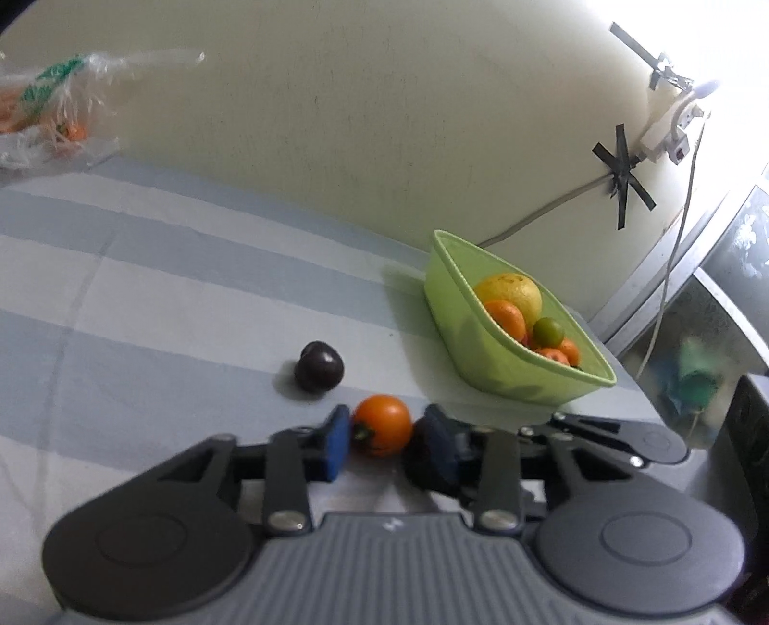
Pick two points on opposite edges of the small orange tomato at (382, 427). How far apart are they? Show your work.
True size ≈ 2.9 cm
Edges: (382, 394), (382, 457)
Size in the image = 457 - 394 = 63 px
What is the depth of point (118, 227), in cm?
18.0
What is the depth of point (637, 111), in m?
0.355
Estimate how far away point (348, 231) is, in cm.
36.2
